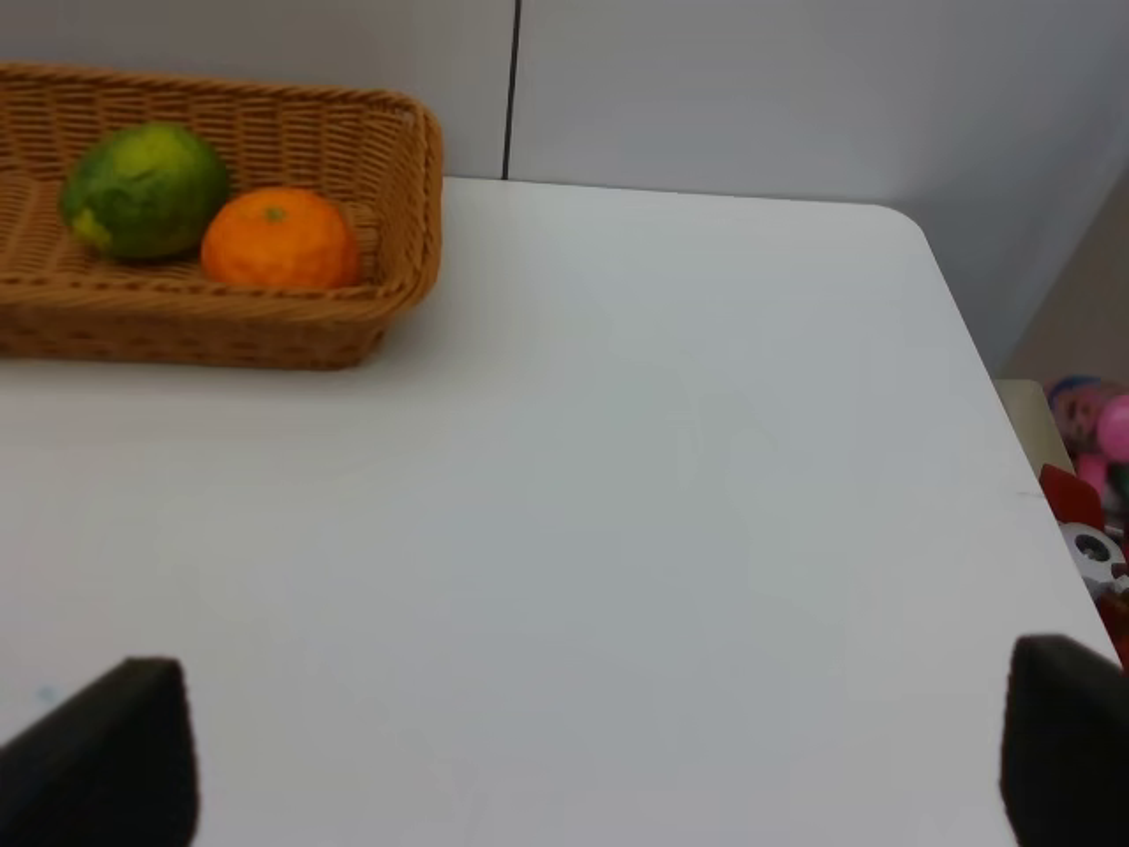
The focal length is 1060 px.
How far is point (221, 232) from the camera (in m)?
0.52
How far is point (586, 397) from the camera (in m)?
0.56
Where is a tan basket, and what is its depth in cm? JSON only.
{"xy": [413, 212], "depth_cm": 56.0}
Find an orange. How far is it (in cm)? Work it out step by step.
Position in the image: (279, 240)
Edges: (203, 239), (358, 239)
Size in the image = 358 − 203 = 155 px
Real size ≈ 7.4 cm
Distance = focal length × real size ÷ size in the image = 1060 × 7.4 ÷ 155 = 50.6 cm
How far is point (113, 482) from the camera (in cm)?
48.2
